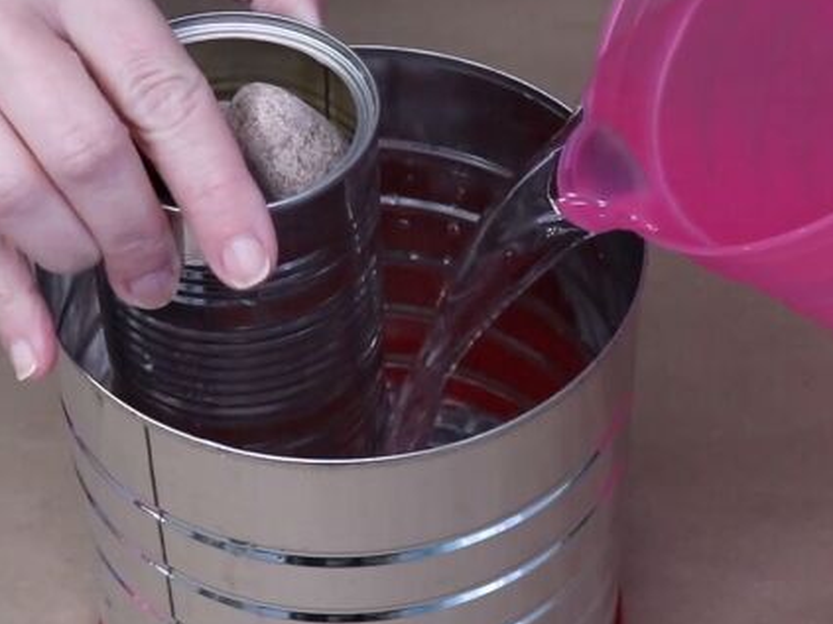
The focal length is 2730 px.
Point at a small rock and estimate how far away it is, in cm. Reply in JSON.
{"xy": [282, 138], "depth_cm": 69.4}
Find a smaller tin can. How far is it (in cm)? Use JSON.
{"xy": [308, 298], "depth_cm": 71.1}
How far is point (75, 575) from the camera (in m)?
0.85
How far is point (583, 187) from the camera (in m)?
0.70
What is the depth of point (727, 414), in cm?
90.9
